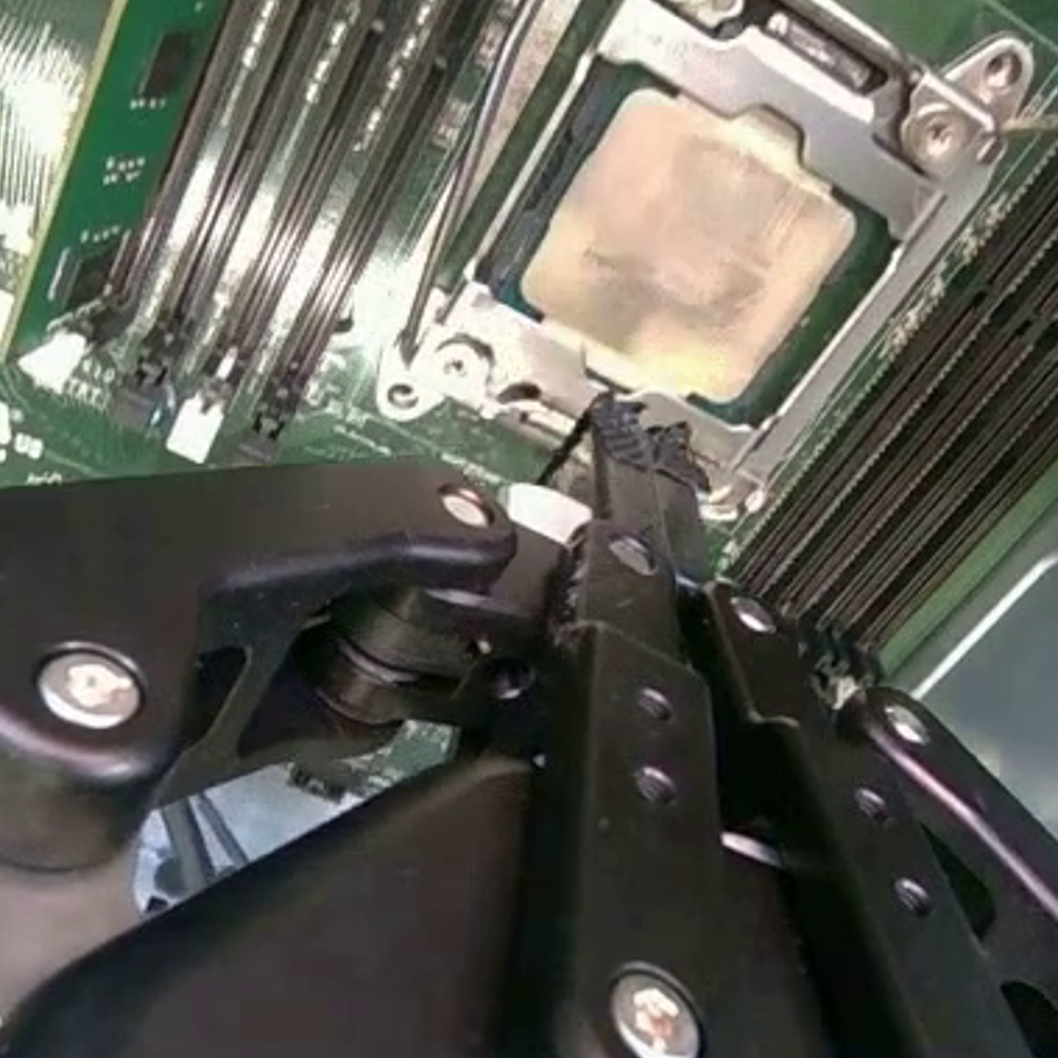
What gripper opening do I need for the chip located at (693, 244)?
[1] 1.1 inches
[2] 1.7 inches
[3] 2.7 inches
2
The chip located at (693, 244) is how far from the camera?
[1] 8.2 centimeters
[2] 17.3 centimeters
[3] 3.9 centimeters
2
